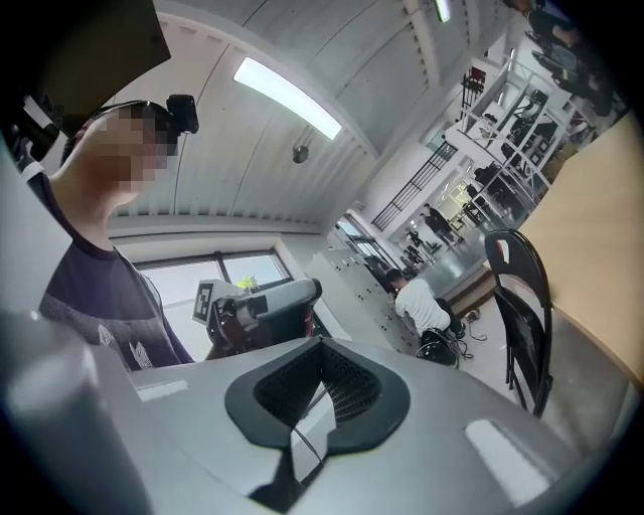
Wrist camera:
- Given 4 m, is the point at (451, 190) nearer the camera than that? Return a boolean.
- false
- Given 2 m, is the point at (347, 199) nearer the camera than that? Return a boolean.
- false
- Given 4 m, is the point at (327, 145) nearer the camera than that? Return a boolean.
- true
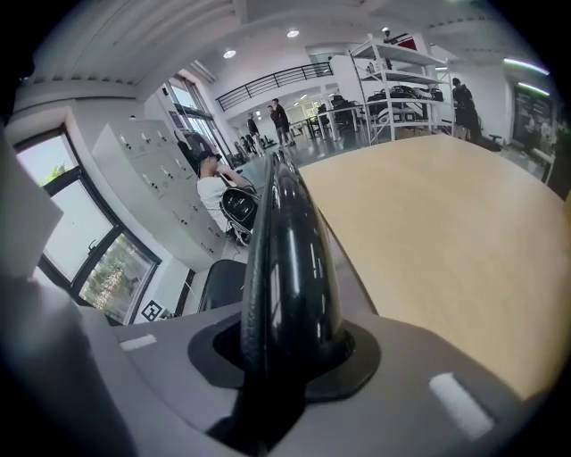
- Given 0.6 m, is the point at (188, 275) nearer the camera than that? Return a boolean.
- false
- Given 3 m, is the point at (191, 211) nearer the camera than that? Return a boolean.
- true
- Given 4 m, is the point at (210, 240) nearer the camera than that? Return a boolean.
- true
